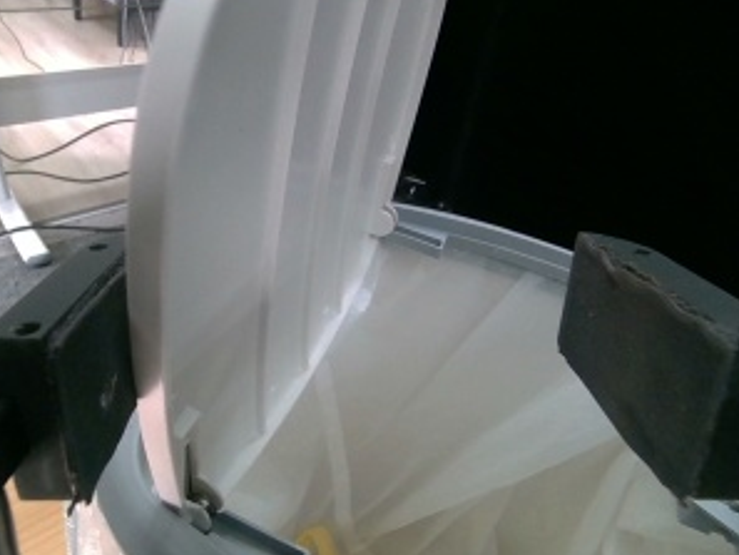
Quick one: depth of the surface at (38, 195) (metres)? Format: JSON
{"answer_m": 1.669}
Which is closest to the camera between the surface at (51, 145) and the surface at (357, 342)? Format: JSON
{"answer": "surface at (357, 342)"}
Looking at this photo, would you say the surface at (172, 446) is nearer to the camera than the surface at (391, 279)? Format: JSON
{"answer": true}
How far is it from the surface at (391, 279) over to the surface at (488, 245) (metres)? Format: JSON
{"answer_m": 0.048}
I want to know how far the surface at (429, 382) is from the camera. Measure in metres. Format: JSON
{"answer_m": 0.278}
